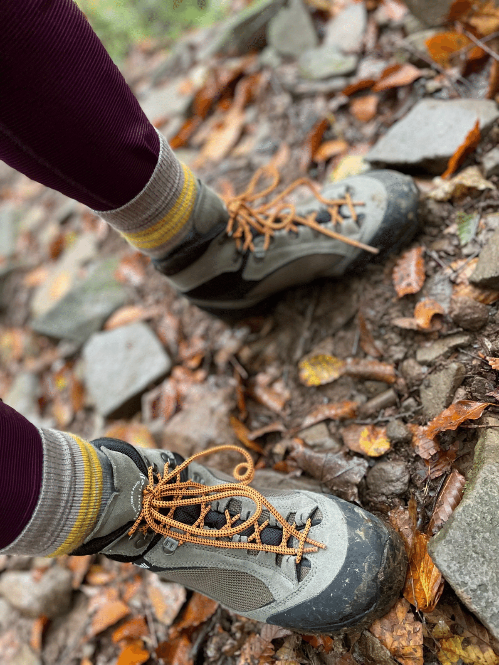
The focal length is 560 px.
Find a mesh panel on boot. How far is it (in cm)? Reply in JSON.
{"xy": [223, 587], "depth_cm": 47.5}
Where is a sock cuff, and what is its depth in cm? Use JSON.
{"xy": [158, 208], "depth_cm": 50.2}
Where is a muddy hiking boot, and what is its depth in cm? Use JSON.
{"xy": [248, 542], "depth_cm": 46.5}
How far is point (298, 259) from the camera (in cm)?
61.0
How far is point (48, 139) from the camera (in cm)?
41.6
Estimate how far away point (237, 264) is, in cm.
59.8
